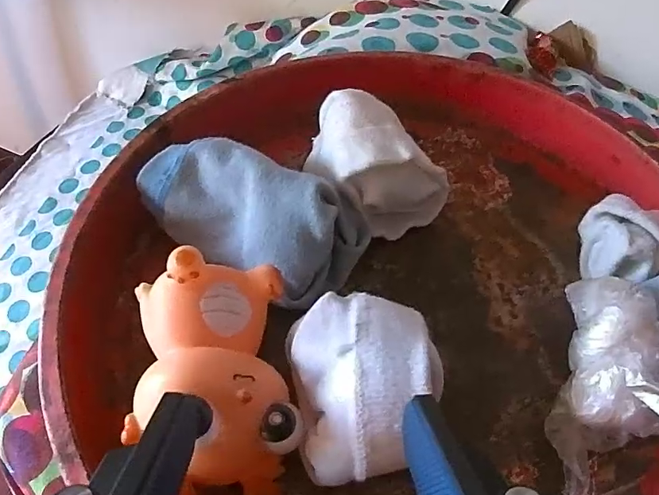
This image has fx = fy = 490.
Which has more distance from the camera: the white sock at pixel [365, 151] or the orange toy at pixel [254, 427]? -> white sock
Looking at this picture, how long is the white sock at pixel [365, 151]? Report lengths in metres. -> 0.074
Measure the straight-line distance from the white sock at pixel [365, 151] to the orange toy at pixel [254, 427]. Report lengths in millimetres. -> 118
